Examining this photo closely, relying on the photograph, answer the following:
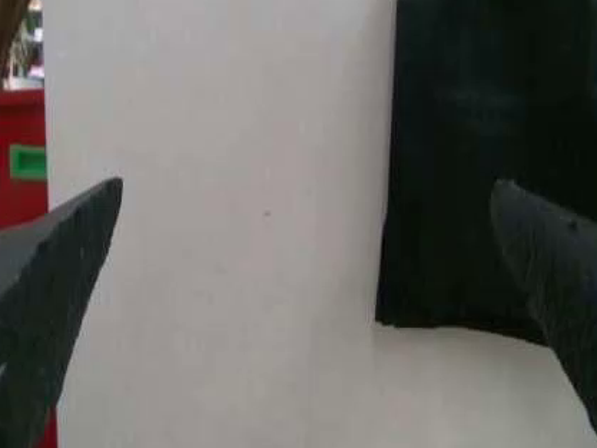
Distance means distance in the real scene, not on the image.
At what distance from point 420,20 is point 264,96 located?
18.4 centimetres

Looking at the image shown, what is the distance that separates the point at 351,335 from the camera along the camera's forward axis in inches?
23.69

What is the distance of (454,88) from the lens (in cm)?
50.6

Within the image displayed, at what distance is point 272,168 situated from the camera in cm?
56.1

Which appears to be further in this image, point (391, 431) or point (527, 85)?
point (391, 431)

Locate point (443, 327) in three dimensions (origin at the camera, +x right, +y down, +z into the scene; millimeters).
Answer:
(182, 97, 604)

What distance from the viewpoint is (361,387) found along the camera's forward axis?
615 mm

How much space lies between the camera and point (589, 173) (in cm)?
51.1

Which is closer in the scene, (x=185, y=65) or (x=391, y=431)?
(x=185, y=65)

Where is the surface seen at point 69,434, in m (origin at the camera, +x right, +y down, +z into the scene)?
(-0.306, 0.211, 0.615)

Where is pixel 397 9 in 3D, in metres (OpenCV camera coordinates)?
(0.107, -0.174, 0.503)

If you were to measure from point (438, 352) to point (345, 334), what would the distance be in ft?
0.393

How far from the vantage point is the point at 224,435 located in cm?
62.3

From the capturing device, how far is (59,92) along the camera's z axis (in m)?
0.535

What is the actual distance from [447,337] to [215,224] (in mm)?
311

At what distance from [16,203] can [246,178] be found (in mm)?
392

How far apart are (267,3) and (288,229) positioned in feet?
0.664

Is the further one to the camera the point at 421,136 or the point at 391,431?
the point at 391,431

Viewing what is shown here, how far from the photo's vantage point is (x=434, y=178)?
52.9 cm

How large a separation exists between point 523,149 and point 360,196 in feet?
0.594

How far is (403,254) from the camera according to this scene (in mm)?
553
